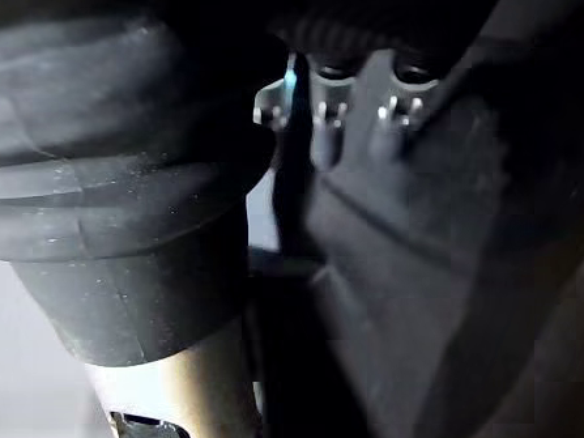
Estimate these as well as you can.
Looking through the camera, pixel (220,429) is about 9 cm away.
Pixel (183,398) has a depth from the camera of 9 cm.
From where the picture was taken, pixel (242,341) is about 9 cm away.
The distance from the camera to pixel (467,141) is 18 cm.
